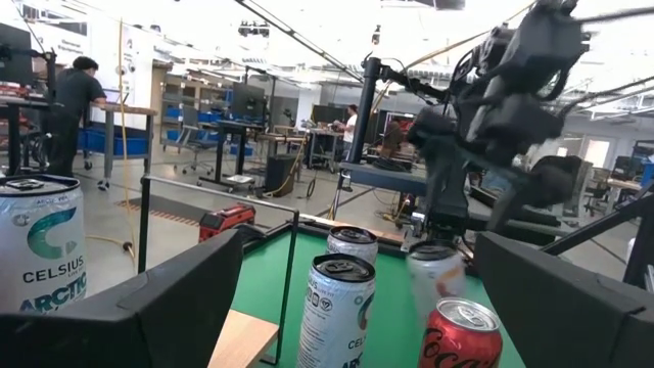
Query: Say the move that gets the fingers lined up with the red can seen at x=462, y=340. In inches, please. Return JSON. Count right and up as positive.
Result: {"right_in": 4.0, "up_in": -6.3}
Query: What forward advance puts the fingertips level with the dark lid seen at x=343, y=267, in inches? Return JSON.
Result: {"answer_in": 5.6}
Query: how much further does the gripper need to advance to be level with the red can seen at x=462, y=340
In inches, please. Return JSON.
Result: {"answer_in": 4.7}
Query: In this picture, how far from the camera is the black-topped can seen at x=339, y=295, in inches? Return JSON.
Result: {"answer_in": 10.0}
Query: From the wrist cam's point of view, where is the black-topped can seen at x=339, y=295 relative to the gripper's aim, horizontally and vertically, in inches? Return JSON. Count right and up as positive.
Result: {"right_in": -0.1, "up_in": -4.3}
